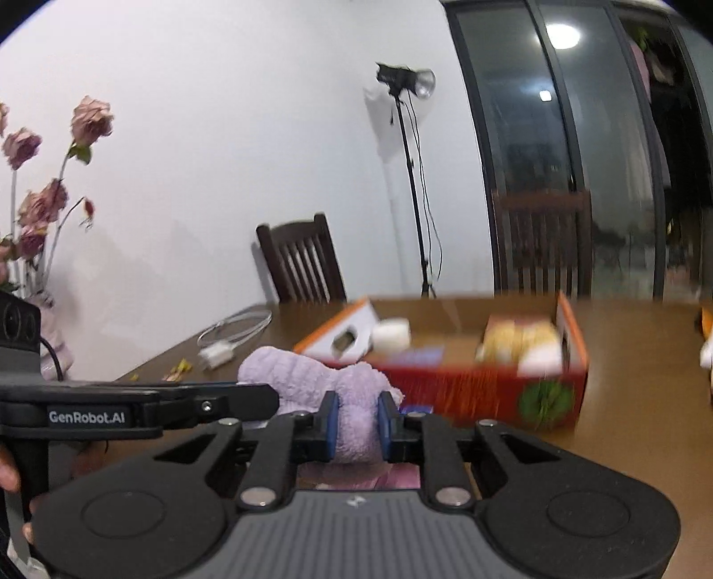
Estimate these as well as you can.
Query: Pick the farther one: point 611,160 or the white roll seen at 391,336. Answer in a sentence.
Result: Of point 611,160 and the white roll seen at 391,336, the one sitting further away is point 611,160.
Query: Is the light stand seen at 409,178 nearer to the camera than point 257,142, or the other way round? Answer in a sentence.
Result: Between the light stand seen at 409,178 and point 257,142, the nearer to the camera turns out to be point 257,142.
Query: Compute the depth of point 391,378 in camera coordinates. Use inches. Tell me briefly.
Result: In camera coordinates, point 391,378 has a depth of 13.1 inches.
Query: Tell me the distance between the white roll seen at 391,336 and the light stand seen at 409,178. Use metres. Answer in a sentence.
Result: The distance from the white roll seen at 391,336 to the light stand seen at 409,178 is 1.451 metres.
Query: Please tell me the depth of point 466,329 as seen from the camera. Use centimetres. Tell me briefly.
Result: The distance from the camera to point 466,329 is 51.0 centimetres.
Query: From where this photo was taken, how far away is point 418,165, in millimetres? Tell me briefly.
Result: Along the camera's viewing axis, point 418,165 is 1765 millimetres out.
